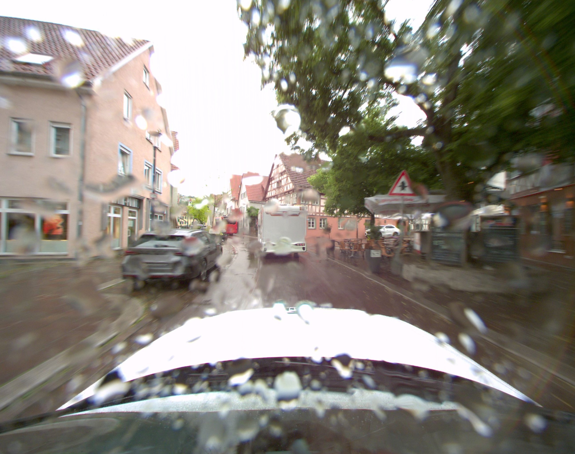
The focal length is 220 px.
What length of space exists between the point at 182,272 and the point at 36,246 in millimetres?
7352

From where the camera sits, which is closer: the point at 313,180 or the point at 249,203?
the point at 313,180

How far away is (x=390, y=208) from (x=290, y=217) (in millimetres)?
5275

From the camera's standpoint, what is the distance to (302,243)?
10.4 metres

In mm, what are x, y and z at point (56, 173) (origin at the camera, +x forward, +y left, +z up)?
(7933, 8658, 1915)

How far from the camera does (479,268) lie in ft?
16.0

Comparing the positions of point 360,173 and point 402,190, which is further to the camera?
point 360,173

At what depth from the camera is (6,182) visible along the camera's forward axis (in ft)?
24.9

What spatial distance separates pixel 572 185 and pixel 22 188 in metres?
19.5

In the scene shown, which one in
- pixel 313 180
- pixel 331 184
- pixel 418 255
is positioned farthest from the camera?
pixel 313 180

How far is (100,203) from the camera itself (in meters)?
8.73

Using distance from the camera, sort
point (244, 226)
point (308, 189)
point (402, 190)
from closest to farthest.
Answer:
point (402, 190)
point (308, 189)
point (244, 226)

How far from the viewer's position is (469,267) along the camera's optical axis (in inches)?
197

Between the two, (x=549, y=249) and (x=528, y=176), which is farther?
(x=528, y=176)

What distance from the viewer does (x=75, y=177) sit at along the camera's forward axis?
8027 millimetres

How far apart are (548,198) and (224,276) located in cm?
1284

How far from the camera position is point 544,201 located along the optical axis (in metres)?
8.89

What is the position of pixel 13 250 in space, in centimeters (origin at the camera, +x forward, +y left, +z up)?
(774, 1002, -88)

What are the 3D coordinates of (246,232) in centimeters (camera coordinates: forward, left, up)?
(3910, 827, -119)

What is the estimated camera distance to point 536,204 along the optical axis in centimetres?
951

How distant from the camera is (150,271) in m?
4.95

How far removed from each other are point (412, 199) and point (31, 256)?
45.1 feet

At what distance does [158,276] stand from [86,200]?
5.95m
